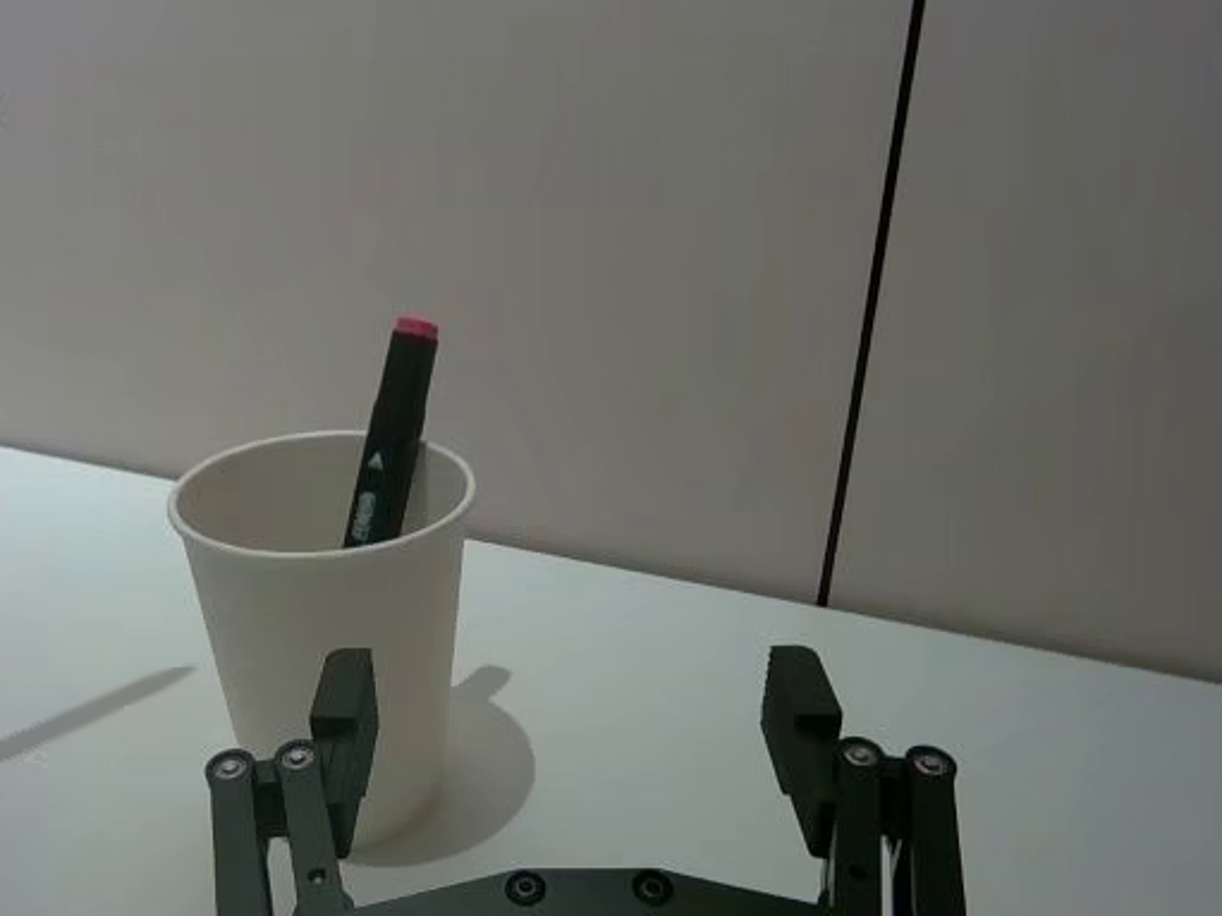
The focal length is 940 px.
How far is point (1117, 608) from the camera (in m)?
0.39
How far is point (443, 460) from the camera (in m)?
0.30
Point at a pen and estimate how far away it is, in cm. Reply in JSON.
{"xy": [393, 441], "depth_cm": 29.4}
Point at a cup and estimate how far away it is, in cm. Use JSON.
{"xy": [259, 513], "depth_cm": 30.5}
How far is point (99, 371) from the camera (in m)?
0.55
